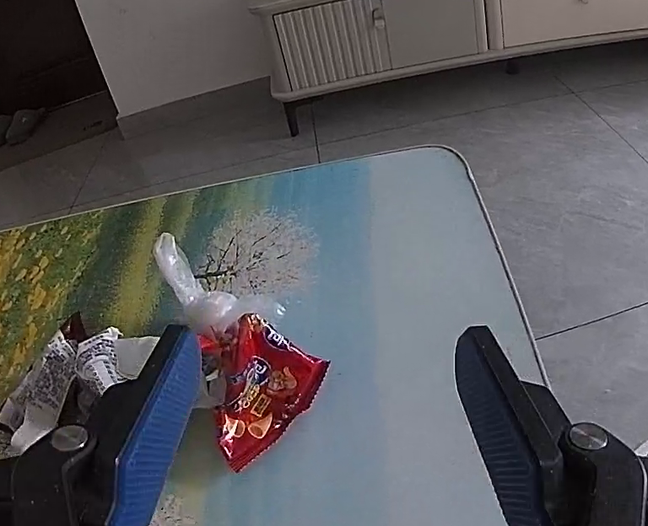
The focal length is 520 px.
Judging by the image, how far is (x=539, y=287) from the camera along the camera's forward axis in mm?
903

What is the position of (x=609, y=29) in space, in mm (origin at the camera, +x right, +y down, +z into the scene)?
(896, -703, 1319)

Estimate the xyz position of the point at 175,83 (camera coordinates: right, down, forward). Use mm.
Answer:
(-508, -604, 1643)

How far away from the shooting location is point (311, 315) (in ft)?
1.162

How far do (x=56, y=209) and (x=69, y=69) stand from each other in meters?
1.008

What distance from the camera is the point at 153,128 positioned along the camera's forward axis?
5.695ft

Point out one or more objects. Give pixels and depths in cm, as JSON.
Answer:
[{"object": "red snack bag", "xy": [266, 389], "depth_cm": 28.6}, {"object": "white TV cabinet", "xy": [506, 14], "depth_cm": 128.3}]

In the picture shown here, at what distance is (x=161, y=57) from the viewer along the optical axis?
157.2cm

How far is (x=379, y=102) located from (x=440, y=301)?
51.56 inches

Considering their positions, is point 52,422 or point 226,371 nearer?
point 226,371

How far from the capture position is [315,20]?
125.7 centimetres

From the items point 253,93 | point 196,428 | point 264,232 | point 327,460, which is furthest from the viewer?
point 253,93

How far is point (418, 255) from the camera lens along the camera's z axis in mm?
372

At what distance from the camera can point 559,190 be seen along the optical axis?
1076mm

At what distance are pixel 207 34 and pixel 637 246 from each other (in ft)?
4.520

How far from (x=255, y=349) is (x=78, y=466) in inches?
7.93

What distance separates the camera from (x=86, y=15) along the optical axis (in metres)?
1.454

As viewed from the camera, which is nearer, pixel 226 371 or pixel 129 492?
pixel 129 492
